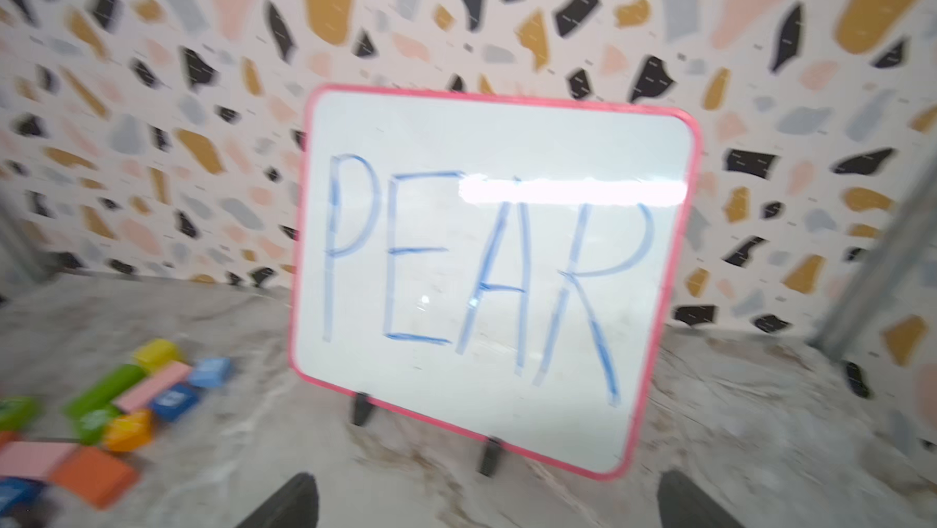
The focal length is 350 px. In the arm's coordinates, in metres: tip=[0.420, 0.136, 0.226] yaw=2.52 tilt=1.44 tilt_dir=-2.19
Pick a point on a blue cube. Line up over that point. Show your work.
Blue cube: pixel (179, 398)
Where the gripper would land: below the picture
Offset right in the picture ≈ -0.321 m
Offset up in the picture ≈ 0.188 m
Picture right, in the arm's axes = (cos(yaw), sin(yaw)) = (cos(2.52), sin(2.52)) = (-0.813, 0.582)
Picture up, in the arm's axes = (-sin(yaw), cos(yaw)) = (-0.582, -0.813)
Move = offset right * picture right + offset up * picture up = -0.321 * (-0.813, 0.582) + 0.188 * (-0.582, -0.813) = (0.152, -0.340) m
Goal = tip + move = (0.420, 0.136) + (0.152, -0.340) = (0.572, -0.204) m
Length of the move = sqrt(0.152^2 + (-0.340)^2) = 0.372 m
Lined up already (within 0.02 m)? 0.372 >= 0.02, so no
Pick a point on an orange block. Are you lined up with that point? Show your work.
Orange block: pixel (95, 476)
Where the gripper would land: below the picture
Offset right in the picture ≈ -0.338 m
Offset up in the picture ≈ 0.113 m
Picture right, in the arm's axes = (cos(yaw), sin(yaw)) = (cos(2.52), sin(2.52)) = (-0.813, 0.582)
Picture up, in the arm's axes = (-sin(yaw), cos(yaw)) = (-0.582, -0.813)
Move = offset right * picture right + offset up * picture up = -0.338 * (-0.813, 0.582) + 0.113 * (-0.582, -0.813) = (0.209, -0.289) m
Goal = tip + move = (0.420, 0.136) + (0.209, -0.289) = (0.629, -0.153) m
Length of the move = sqrt(0.209^2 + (-0.289)^2) = 0.357 m
Lined up (within 0.02 m)? 0.357 >= 0.02, so no
